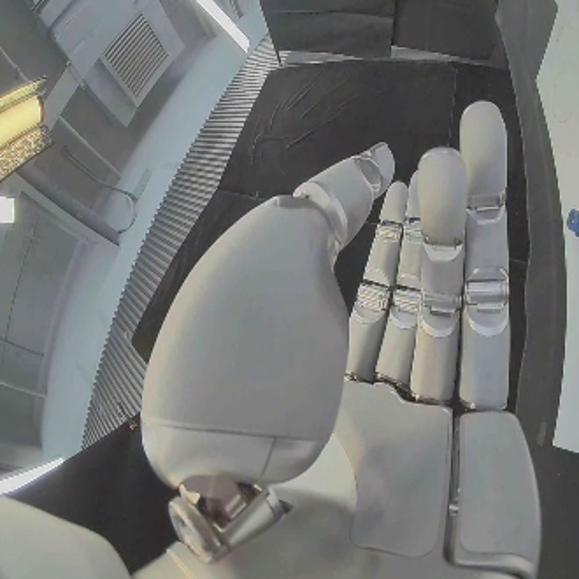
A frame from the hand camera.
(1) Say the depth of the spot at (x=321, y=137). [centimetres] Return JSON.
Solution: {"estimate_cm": 95.9}
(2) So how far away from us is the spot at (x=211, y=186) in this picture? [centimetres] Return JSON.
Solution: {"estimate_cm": 125.4}
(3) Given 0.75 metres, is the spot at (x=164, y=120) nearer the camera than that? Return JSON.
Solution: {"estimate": false}
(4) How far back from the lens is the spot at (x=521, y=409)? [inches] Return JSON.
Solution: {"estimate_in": 6.8}
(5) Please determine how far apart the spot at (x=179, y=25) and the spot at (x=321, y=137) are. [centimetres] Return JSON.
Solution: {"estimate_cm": 213.8}
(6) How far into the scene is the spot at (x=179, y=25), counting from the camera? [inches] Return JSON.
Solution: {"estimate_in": 65.8}
